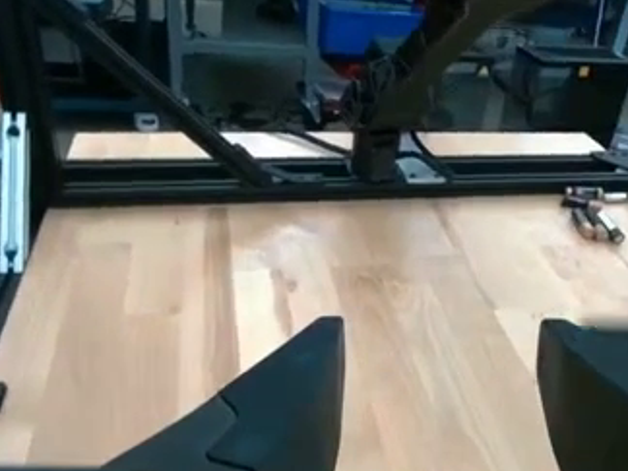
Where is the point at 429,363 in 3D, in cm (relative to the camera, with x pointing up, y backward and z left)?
(-10.7, -51.7, -9.7)

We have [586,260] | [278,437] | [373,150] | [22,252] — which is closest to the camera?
[278,437]

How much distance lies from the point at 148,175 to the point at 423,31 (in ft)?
1.154

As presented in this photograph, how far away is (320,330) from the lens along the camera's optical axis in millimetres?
100

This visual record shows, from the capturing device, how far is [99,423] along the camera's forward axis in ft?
1.494

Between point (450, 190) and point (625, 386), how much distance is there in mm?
694

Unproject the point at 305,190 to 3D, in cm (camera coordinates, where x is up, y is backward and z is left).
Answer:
(5.1, -72.3, 0.8)

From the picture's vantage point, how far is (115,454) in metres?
0.434

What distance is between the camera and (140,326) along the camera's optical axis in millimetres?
540

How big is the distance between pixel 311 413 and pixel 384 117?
0.621 metres

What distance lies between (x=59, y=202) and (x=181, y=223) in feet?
0.423

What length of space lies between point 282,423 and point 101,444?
1.366 ft

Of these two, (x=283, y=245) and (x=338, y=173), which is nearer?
(x=283, y=245)

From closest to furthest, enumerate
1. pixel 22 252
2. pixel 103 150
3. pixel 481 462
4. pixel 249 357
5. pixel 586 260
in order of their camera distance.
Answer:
pixel 481 462 < pixel 249 357 < pixel 22 252 < pixel 586 260 < pixel 103 150

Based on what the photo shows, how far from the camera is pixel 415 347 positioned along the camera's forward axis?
0.532m

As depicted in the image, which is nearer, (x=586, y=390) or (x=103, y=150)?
(x=586, y=390)

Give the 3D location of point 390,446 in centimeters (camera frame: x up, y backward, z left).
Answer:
(-15.1, -44.5, -5.6)

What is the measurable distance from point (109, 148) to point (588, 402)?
770mm

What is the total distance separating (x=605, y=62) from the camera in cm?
245.0

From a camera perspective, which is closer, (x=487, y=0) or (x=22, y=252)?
(x=487, y=0)

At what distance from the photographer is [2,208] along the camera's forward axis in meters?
0.603

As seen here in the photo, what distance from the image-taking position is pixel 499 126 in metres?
2.724

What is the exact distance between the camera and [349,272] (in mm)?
619
